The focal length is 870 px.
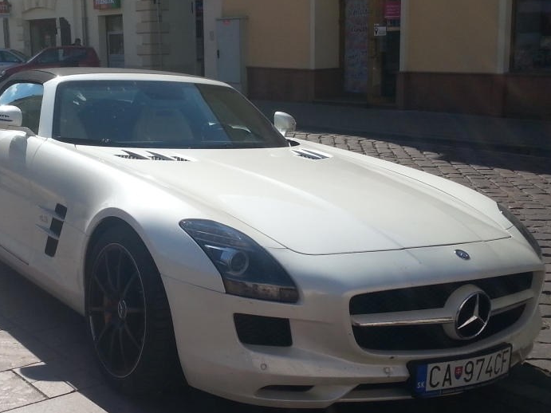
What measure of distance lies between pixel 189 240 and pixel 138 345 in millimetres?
542

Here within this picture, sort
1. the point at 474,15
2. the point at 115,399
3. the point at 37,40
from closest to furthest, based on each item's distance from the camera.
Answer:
the point at 115,399, the point at 474,15, the point at 37,40

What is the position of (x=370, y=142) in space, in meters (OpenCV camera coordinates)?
(1.27, -0.86, 11.84)

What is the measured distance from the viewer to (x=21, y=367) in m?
3.97

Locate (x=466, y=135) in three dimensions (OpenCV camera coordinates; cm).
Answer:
(263, -99, 1233)

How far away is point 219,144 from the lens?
15.2 ft

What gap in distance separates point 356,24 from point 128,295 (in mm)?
14816

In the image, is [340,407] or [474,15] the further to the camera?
[474,15]

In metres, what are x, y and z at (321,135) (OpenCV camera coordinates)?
(0.65, -1.00, 12.41)

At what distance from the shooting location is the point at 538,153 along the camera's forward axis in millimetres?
10732

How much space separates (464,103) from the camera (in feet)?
49.5

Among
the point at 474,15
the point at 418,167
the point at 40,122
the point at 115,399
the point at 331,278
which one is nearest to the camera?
the point at 331,278

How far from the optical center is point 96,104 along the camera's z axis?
15.4ft

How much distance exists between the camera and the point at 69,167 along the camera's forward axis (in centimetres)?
413

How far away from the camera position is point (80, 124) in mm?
4578

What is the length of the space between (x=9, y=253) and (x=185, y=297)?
185 centimetres

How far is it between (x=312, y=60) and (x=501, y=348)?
14.7 metres

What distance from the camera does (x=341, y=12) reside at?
17.9m

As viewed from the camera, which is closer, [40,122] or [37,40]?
[40,122]

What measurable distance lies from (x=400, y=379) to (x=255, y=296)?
0.59 metres

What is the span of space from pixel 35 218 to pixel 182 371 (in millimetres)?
1385

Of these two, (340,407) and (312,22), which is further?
(312,22)

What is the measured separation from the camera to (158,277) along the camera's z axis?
335 cm
